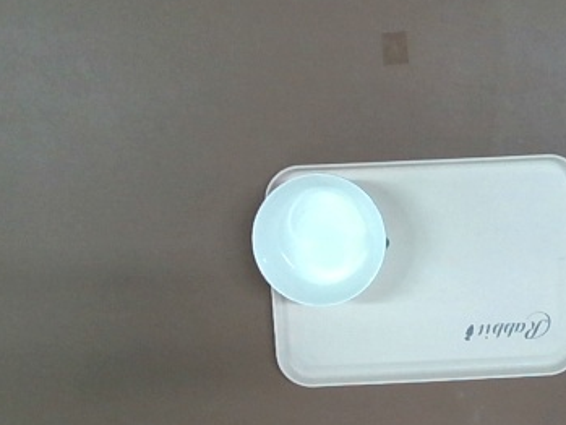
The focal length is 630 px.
Question: After a horizontal flip (left swapped with right), which half of the image would the part of the tray at (498, 265) be in, right or left?
Answer: left

Question: Moving the tray at (498, 265) which way, left or right, would make it more off-centre in the picture?
Answer: right

